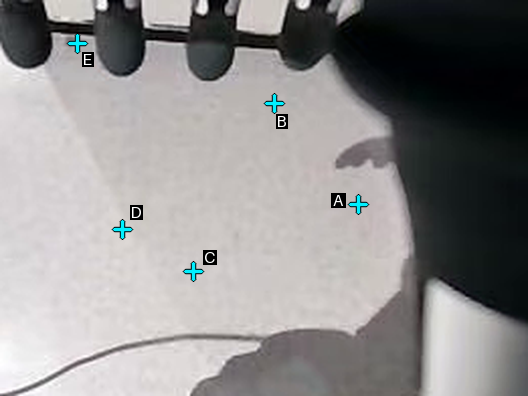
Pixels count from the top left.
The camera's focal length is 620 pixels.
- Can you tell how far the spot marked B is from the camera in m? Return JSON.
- {"answer_m": 0.712}
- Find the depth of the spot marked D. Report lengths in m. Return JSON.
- {"answer_m": 0.630}
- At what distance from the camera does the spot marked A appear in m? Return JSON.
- {"answer_m": 0.680}
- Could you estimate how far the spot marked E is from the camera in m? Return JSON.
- {"answer_m": 0.693}
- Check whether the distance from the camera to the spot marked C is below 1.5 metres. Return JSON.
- {"answer": true}
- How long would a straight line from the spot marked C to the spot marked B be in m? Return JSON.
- {"answer_m": 0.212}
